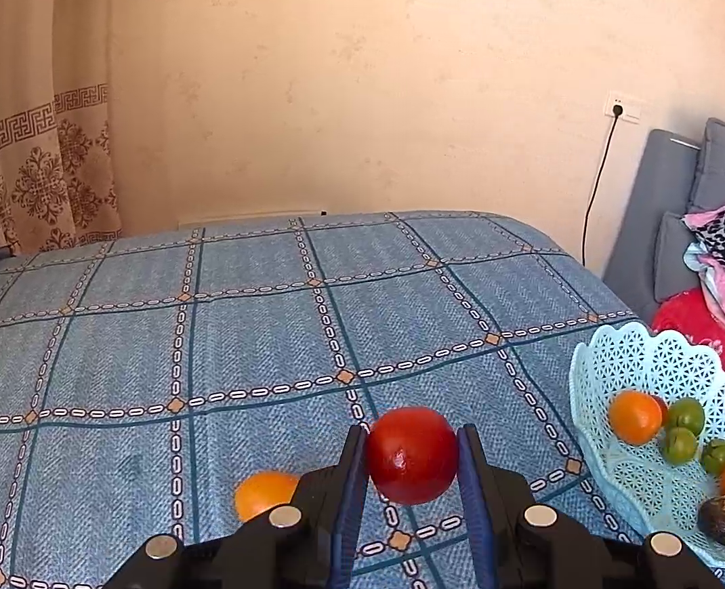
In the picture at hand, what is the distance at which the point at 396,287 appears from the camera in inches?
15.71

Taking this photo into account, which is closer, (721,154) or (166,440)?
(166,440)

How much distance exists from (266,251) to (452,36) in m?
0.867

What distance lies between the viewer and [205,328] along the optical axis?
33.3 centimetres

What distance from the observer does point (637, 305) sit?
4.347 feet

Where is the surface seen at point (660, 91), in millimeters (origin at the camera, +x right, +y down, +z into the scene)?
(1025, -768, 1083)

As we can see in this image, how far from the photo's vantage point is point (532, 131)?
112.3cm

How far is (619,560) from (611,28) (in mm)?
1462

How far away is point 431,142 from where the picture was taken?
3.599ft

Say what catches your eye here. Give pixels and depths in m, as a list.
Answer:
- red round fruit (412, 455): 0.105 m
- blue checked bedspread (146, 358): 0.298 m

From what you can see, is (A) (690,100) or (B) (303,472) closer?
(B) (303,472)

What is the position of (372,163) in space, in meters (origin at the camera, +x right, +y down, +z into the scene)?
(0.021, -0.357, 1.101)

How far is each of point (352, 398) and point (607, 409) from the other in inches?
7.43

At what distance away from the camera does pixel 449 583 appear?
0.178 meters

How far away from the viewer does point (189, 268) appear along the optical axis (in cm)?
41.3

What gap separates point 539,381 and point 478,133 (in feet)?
3.225

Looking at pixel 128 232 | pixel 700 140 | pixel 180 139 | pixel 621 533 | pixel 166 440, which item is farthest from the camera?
pixel 700 140

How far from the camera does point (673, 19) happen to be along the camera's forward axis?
36.26 inches
